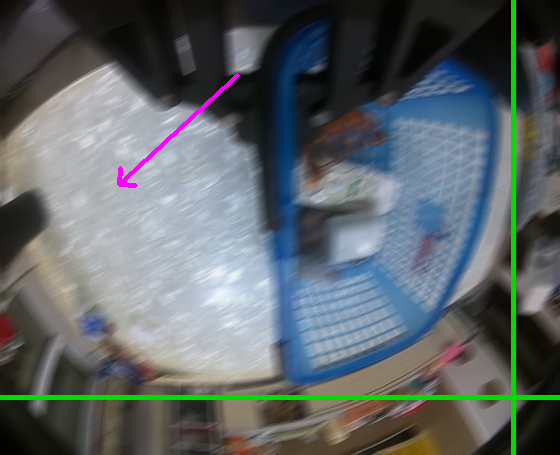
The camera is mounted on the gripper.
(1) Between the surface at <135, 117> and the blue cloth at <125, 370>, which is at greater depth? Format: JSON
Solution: {"answer": "blue cloth at <125, 370>"}
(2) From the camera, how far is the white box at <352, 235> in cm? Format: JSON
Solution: {"answer_cm": 19.7}
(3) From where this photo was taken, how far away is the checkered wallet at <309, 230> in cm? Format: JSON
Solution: {"answer_cm": 22.2}
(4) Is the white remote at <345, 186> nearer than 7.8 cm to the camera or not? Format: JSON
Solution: {"answer": false}
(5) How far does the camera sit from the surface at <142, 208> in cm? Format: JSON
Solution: {"answer_cm": 20.5}
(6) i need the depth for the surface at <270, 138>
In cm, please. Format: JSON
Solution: {"answer_cm": 7.0}
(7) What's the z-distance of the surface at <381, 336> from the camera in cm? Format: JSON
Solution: {"answer_cm": 19.8}
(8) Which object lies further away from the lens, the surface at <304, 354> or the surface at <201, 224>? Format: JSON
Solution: {"answer": "surface at <201, 224>"}
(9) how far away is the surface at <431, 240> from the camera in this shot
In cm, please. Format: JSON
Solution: {"answer_cm": 17.6}
